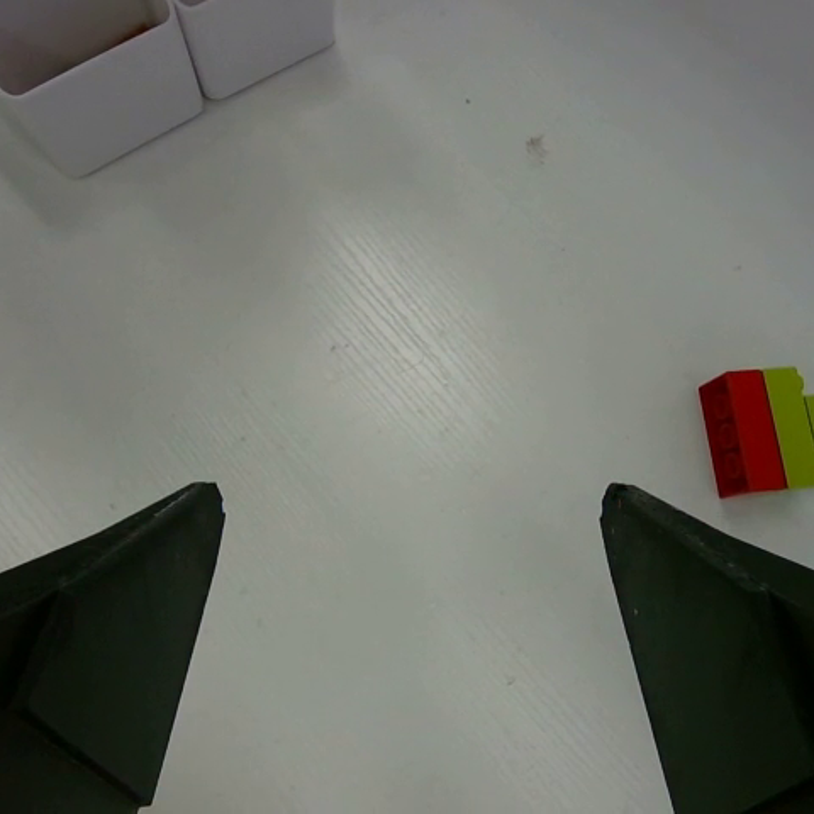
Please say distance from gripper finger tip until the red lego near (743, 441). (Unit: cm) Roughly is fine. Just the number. 25
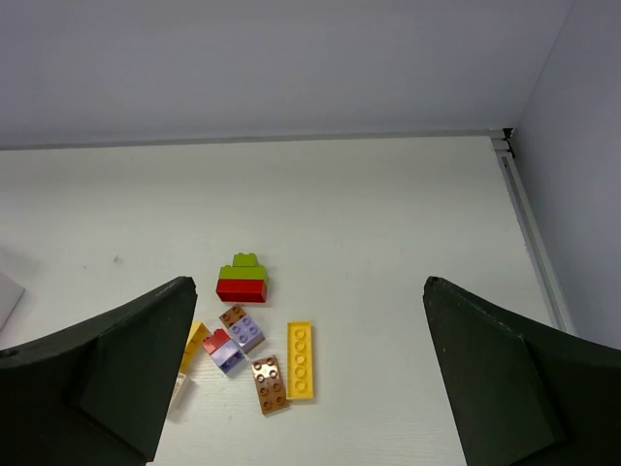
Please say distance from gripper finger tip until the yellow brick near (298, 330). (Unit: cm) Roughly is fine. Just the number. 36
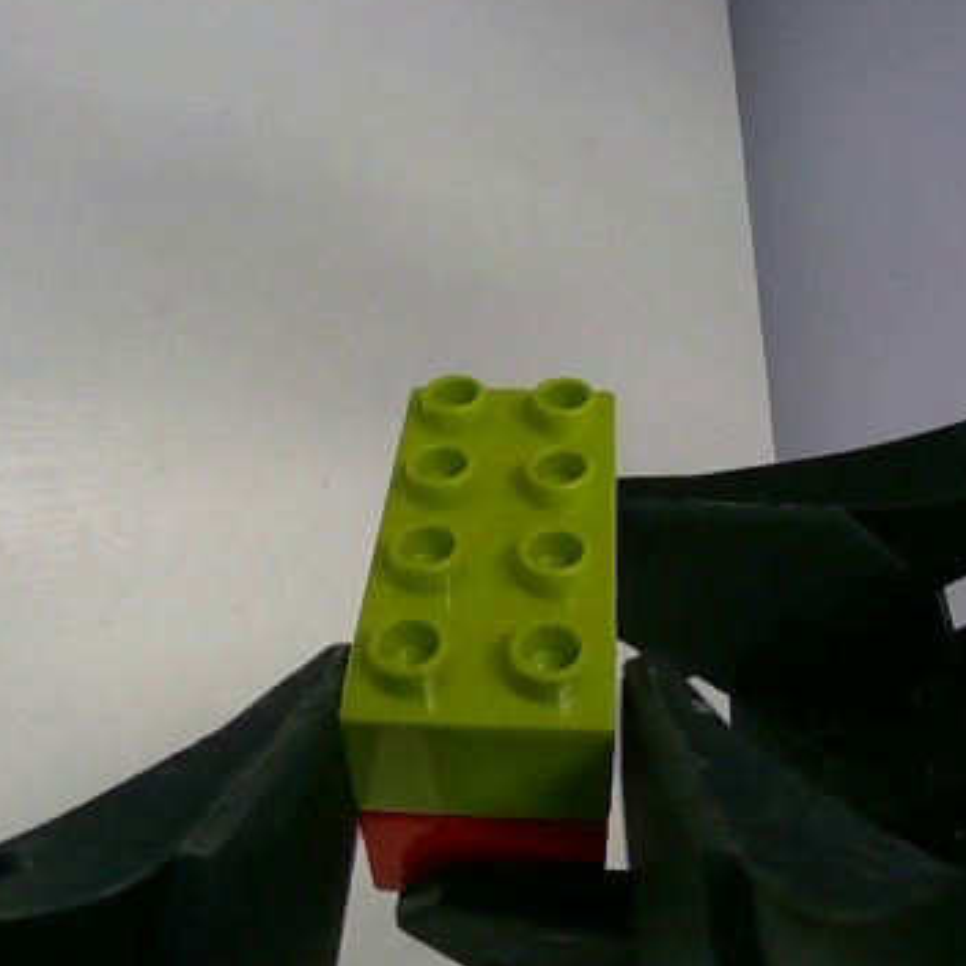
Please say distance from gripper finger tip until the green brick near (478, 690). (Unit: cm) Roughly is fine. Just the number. 3
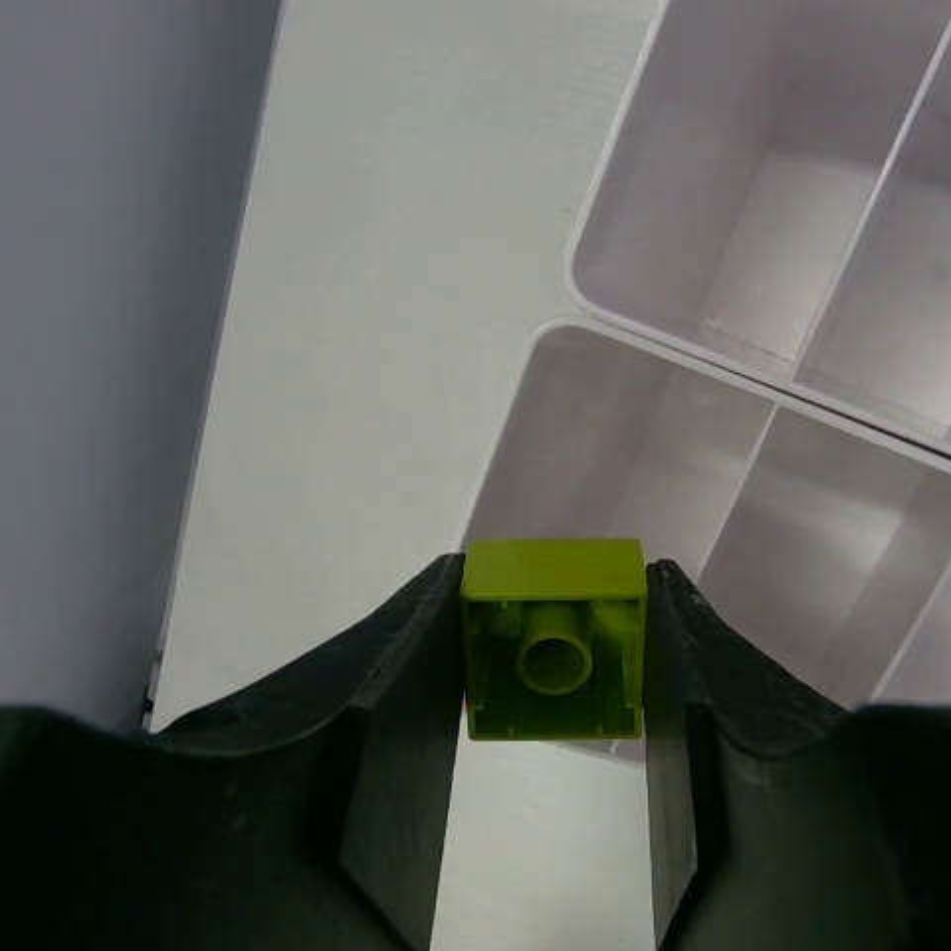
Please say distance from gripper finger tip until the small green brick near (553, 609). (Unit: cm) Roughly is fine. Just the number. 2
